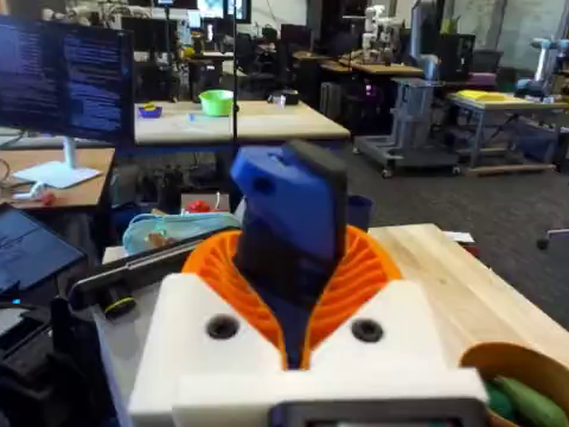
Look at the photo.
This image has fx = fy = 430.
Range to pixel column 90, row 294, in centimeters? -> 29.5
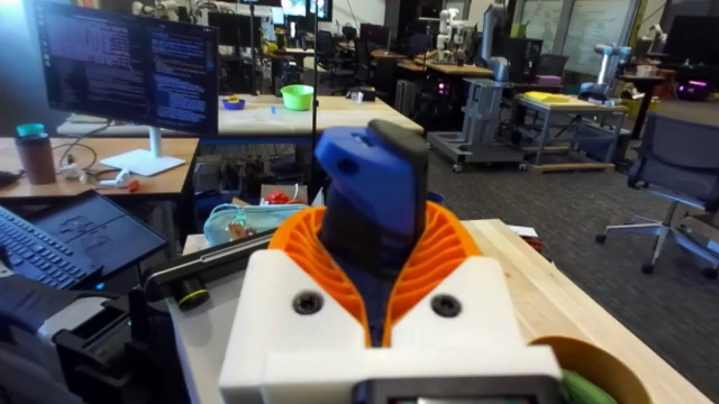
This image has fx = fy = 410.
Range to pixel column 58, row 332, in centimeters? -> 37.1
